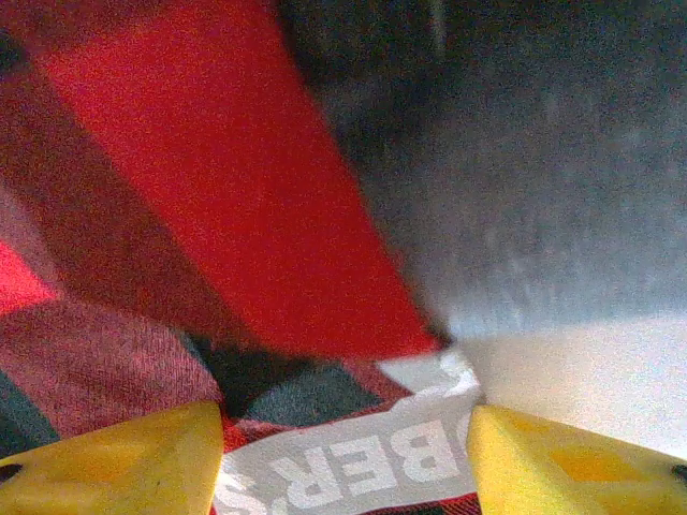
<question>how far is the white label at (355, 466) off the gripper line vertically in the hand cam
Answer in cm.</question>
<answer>1.3 down</answer>
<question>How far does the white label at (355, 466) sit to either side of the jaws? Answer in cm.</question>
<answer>0.2 to the right</answer>
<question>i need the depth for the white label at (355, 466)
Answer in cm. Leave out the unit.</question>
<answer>9.9</answer>
